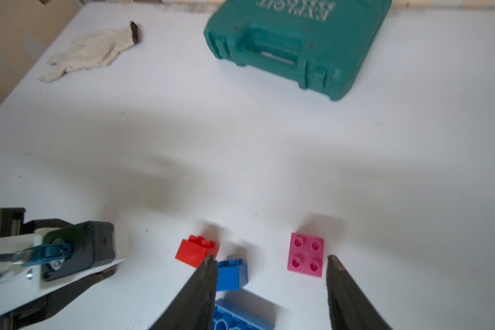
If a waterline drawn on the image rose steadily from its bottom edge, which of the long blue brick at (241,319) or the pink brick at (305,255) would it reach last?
the pink brick
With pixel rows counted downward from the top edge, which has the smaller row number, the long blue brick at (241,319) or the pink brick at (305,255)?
the pink brick
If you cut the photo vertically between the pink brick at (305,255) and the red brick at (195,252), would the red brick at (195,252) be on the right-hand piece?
no
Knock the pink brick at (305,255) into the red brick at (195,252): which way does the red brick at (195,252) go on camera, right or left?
left
